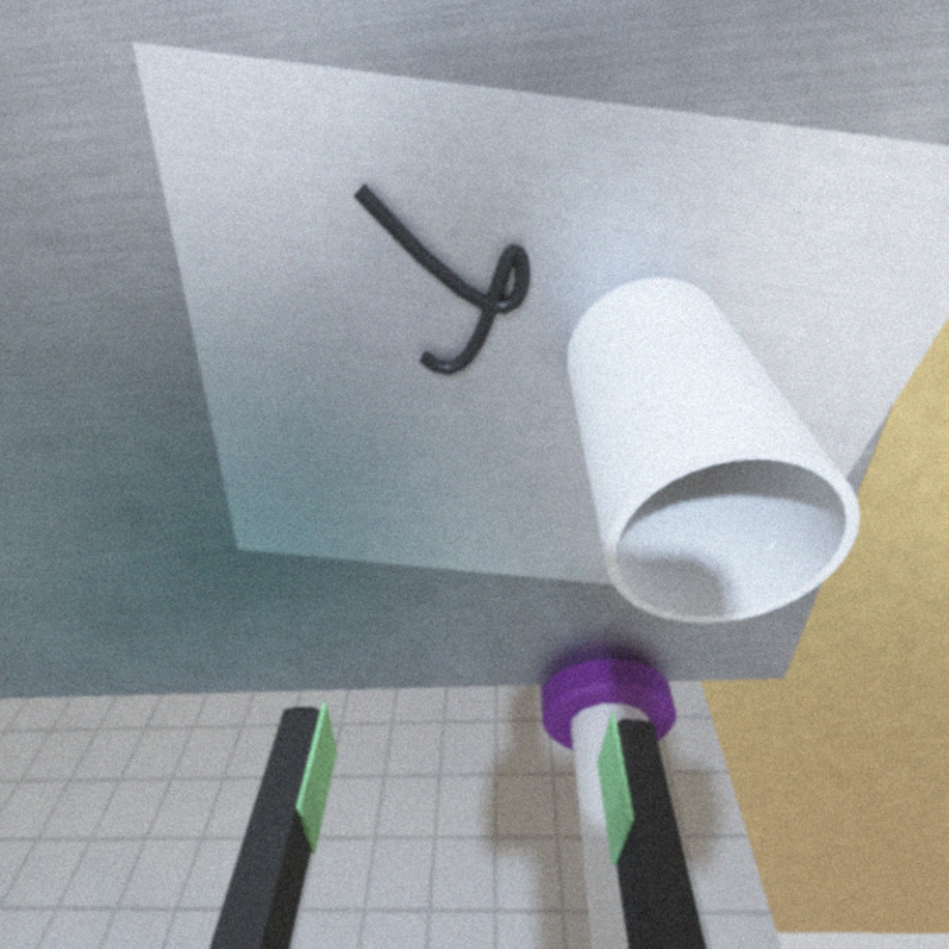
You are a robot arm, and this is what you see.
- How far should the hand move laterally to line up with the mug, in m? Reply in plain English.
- 0.056 meters to the right, more or less.
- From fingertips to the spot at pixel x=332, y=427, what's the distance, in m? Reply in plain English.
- It's 0.189 meters.
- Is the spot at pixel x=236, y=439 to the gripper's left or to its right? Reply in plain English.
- That's left.
